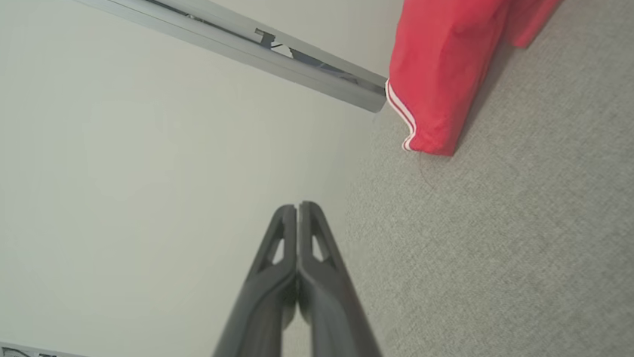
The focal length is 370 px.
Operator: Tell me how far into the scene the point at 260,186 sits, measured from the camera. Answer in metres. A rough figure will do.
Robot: 0.76 m.
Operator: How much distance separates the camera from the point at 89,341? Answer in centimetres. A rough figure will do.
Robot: I'd say 96 cm.
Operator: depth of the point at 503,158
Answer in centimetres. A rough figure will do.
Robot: 21 cm.
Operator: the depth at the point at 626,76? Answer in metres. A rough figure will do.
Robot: It's 0.16 m away.
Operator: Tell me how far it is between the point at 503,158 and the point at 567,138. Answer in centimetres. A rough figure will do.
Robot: About 4 cm apart.
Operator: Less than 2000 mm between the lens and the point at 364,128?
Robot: yes
